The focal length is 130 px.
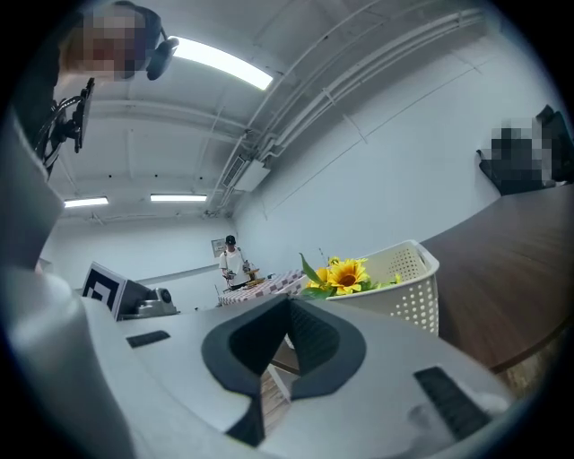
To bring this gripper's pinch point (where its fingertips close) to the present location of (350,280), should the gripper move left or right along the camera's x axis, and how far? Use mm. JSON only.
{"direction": "right", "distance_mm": 133}

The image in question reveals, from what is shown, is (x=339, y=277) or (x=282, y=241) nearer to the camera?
(x=339, y=277)

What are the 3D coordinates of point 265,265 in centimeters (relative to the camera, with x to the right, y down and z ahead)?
(-60.9, 104.0, 336.3)

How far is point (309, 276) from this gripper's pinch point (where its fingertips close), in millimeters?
159

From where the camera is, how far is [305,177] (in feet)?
7.62

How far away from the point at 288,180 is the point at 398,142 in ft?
6.34

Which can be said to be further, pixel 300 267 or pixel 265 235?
pixel 265 235

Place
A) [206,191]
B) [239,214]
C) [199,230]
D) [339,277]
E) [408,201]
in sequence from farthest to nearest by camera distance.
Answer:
1. [239,214]
2. [199,230]
3. [206,191]
4. [408,201]
5. [339,277]

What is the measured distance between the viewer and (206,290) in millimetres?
3052

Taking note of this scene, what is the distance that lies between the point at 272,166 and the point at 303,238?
1.74m

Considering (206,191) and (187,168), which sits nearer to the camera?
(187,168)

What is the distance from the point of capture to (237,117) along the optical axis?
1908 mm

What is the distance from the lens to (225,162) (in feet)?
8.85

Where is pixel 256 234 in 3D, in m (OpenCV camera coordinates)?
(-0.862, 0.240, 3.504)

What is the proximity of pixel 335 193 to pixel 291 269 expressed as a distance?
1.72 metres

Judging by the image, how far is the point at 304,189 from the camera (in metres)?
2.36

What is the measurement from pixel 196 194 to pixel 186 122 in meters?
1.42

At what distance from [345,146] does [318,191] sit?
0.81 metres

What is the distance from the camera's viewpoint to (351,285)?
0.24m

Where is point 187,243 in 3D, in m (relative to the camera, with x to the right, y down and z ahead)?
(-2.751, 0.494, 3.184)

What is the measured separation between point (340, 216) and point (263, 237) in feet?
6.49

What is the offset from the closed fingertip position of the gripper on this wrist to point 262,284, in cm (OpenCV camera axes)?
(-31.5, 67.2, 145.1)

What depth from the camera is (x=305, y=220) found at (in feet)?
7.90

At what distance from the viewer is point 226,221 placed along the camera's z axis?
4.18 m

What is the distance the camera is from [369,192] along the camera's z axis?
5.360 feet

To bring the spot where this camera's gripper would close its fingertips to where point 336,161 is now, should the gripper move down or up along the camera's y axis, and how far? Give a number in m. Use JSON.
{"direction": "up", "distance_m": 1.024}

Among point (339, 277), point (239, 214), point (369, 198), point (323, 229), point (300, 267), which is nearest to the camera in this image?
point (339, 277)
